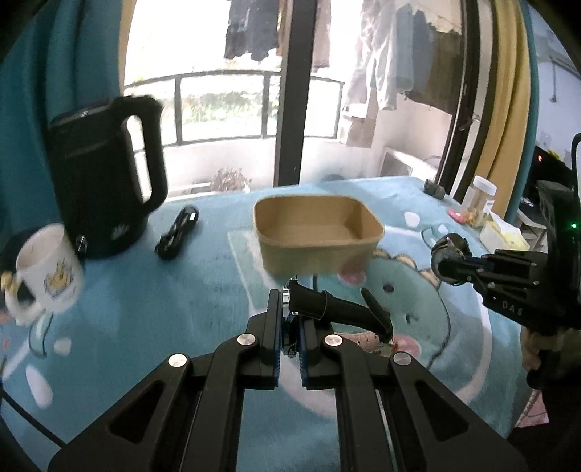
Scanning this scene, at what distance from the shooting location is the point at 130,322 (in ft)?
0.608

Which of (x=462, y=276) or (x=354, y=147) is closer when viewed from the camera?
(x=462, y=276)

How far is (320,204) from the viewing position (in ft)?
1.093

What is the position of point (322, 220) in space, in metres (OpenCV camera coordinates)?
(0.055, -0.027, 0.345)

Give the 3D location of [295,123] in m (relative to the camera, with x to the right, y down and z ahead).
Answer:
(0.018, -0.282, 0.506)

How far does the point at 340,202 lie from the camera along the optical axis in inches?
13.13

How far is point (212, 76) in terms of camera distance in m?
1.355

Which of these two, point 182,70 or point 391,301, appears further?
point 182,70

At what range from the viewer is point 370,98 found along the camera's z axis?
1.330 metres

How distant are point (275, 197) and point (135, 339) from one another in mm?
255

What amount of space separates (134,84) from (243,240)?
72.57 inches

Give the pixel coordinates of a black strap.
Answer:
(341, 312)

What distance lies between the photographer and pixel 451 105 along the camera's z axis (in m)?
0.664

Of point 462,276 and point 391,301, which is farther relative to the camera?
point 391,301

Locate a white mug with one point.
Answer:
(47, 272)

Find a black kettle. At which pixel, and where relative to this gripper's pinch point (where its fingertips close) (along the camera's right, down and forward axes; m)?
[102, 182], offset (-0.238, -0.106, 0.077)

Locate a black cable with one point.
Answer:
(178,232)

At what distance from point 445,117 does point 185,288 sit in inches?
78.88

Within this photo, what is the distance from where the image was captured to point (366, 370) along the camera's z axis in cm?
6.0

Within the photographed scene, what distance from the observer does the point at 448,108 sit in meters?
0.684

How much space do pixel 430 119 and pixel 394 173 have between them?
2.438 ft
